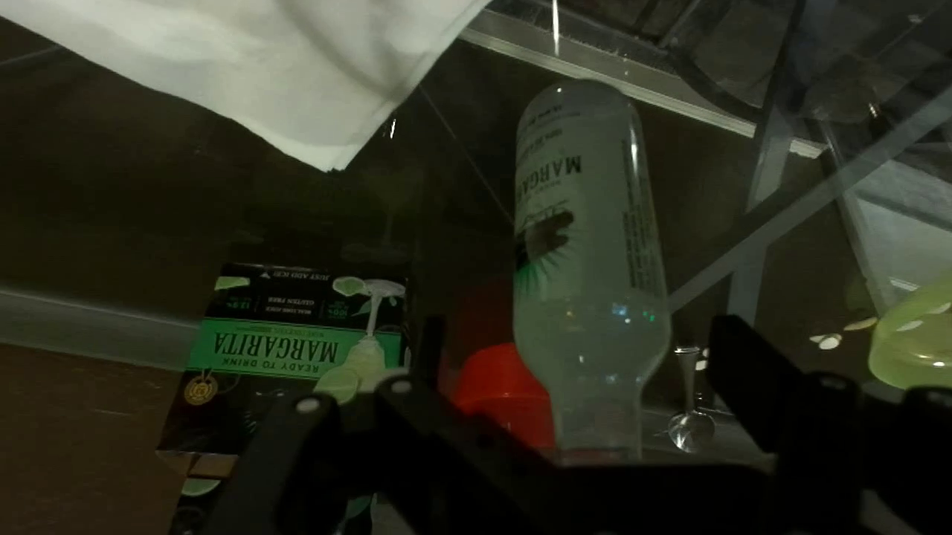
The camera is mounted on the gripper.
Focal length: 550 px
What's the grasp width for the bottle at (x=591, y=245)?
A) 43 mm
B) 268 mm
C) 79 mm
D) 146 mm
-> A
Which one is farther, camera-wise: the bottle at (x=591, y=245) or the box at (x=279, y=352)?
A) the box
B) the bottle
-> A
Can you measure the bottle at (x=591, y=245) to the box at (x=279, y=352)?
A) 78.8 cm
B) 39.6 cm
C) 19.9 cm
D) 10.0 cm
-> C
